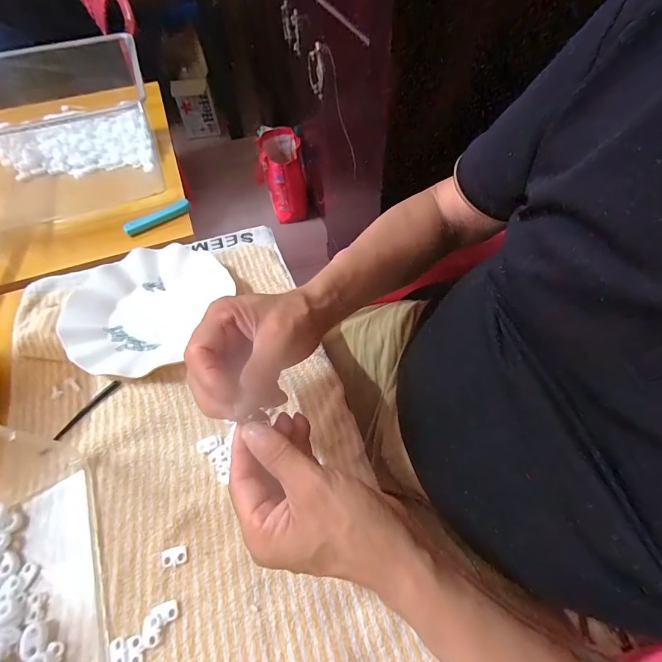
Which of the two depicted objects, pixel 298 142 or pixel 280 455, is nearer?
pixel 280 455

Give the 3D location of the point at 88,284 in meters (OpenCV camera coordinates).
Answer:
(-0.300, -0.058, 0.452)

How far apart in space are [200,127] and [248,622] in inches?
76.87

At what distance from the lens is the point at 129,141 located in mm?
656

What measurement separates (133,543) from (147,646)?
71 millimetres

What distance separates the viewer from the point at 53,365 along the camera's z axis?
0.394 meters

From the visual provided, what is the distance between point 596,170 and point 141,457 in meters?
0.488

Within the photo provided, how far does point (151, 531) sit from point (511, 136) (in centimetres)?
47.1

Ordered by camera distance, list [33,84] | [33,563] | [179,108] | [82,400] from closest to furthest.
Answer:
[33,563], [82,400], [33,84], [179,108]

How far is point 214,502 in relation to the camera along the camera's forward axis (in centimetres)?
31.0

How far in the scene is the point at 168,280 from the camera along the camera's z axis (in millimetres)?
459

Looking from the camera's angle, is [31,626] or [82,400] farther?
[82,400]

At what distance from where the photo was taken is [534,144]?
0.338 m

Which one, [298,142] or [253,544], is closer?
[253,544]

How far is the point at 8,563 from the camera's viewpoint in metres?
0.284

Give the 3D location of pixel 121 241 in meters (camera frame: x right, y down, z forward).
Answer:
(-0.299, -0.128, 0.523)

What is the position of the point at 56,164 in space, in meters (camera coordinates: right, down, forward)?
(-0.471, -0.286, 0.630)

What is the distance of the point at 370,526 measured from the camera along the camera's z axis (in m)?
0.202

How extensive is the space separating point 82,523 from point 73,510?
14 mm

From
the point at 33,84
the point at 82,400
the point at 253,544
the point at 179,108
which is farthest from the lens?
the point at 179,108

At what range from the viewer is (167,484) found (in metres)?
0.322

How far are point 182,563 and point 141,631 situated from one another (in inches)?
1.81

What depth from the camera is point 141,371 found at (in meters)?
0.366
